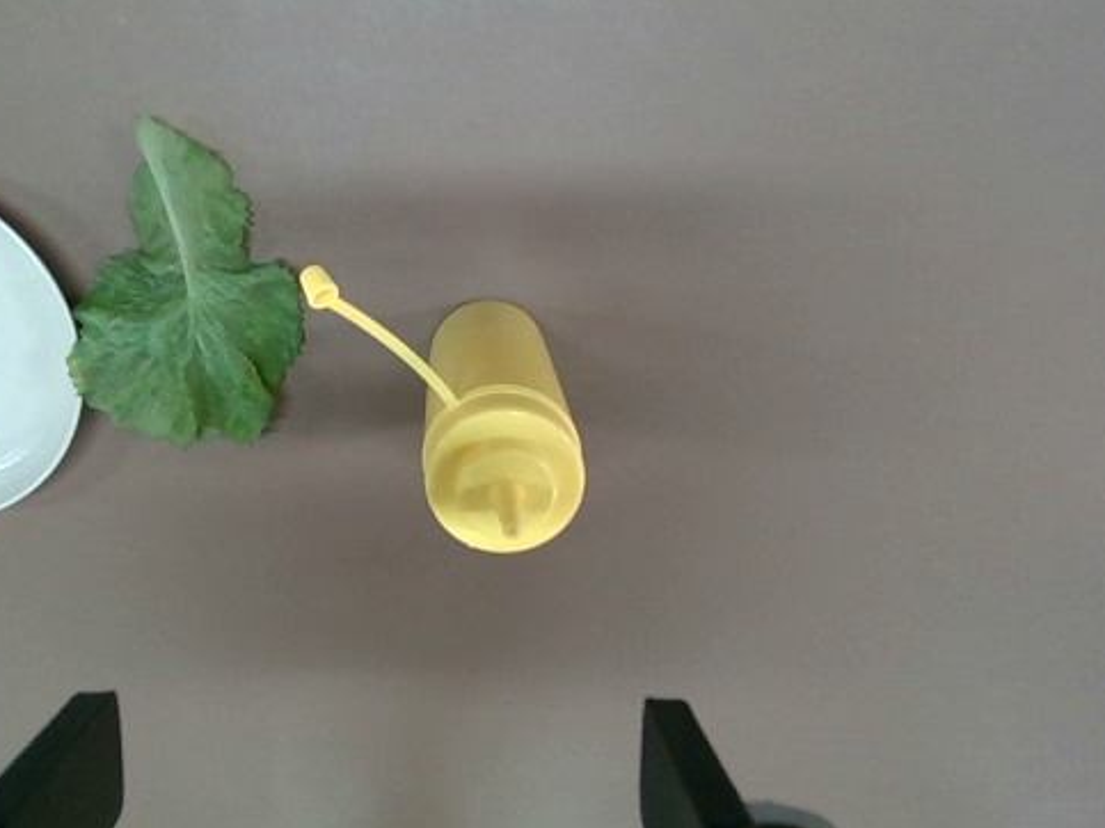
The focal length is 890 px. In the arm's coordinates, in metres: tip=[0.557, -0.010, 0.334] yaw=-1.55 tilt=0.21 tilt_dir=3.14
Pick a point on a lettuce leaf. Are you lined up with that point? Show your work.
Lettuce leaf: at (184, 314)
Going straight down, the gripper lands at: (424, 308)
Error right in the picture ≈ -0.126 m
Error up in the picture ≈ 0.004 m
Picture right, in the arm's axes = (cos(yaw), sin(yaw)) = (cos(-1.55), sin(-1.55)) = (0.021, -1.000)
Picture up, in the arm's axes = (-sin(yaw), cos(yaw)) = (1.000, 0.021)
Move = error right · picture right + error up · picture up = -0.126 · (0.021, -1.000) + 0.004 · (1.000, 0.021) = (0.001, 0.126) m
Goal = tip + move = (0.557, -0.010) + (0.001, 0.126) = (0.558, 0.116) m
Length of the move = √(0.001² + 0.126²) = 0.126 m
Lined up (within 0.02 m)? 0.126 ≥ 0.02, so no
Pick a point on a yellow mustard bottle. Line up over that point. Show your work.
Yellow mustard bottle: at (497, 422)
Going straight down, the gripper lands at: (424, 308)
Error right in the picture ≈ 0.030 m
Error up in the picture ≈ -0.006 m
Picture right, in the arm's axes = (cos(yaw), sin(yaw)) = (cos(-1.55), sin(-1.55)) = (0.021, -1.000)
Picture up, in the arm's axes = (-sin(yaw), cos(yaw)) = (1.000, 0.021)
Move = error right · picture right + error up · picture up = 0.030 · (0.021, -1.000) + (-0.006) · (1.000, 0.021) = (-0.005, -0.030) m
Goal = tip + move = (0.557, -0.010) + (-0.005, -0.030) = (0.552, -0.040) m
Length of the move = √((-0.005)² + (-0.030)²) = 0.030 m
Lined up to begin with (within 0.02 m)? 0.030 ≥ 0.02, so no
